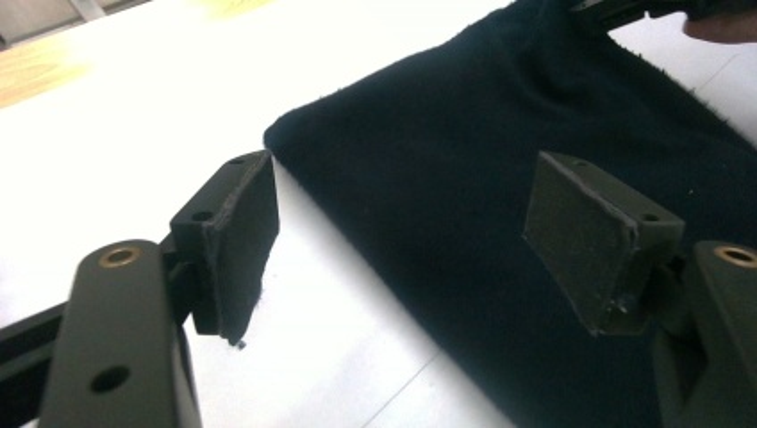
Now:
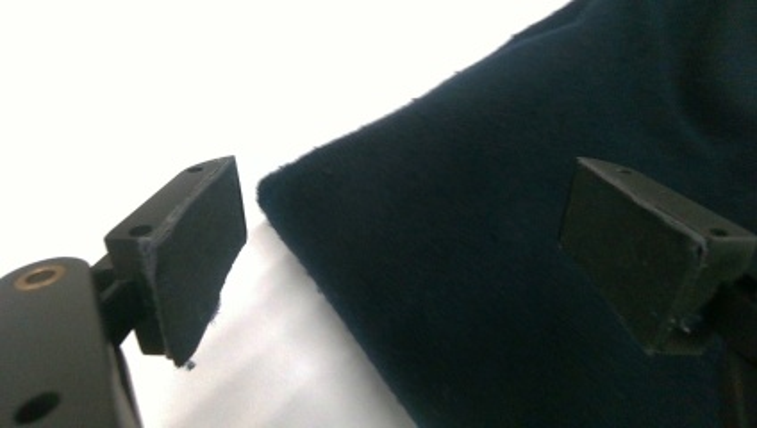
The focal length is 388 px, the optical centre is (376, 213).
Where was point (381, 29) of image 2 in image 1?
[353, 65]
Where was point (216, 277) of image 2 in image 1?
on the gripper
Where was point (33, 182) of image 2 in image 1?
[142, 149]
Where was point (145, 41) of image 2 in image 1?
[208, 77]
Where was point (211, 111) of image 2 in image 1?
[246, 111]
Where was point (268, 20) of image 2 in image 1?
[282, 63]
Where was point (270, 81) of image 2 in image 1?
[282, 94]
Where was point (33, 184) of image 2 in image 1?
[142, 150]
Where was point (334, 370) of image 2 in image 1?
[317, 243]
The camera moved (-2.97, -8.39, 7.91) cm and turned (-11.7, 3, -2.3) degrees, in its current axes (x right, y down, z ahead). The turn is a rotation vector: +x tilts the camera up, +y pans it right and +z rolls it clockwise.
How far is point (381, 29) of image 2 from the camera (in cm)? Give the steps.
Same point in image 1: (353, 65)
Lens distortion: small
Without the rotation = (353, 65) rotated by (11.7, -3, 2.3) degrees = (337, -37)
Parallax in y = -37 − 29 = -66 px
Pixels from centre = -37 − 213 = -250 px
Depth = (focal length × move down − pixels from centre × move ahead) ÷ parallax = (388 × (-8.39) − (-250) × 7.91) ÷ (-66) = (-3255.32 − (-1977.5)) ÷ (-66) = -1277.82 ÷ (-66) = 19.4 cm
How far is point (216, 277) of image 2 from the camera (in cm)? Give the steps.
Same point in image 1: it moves with the camera, so can't triangulate
Estimated depth ≈ 8.9 cm
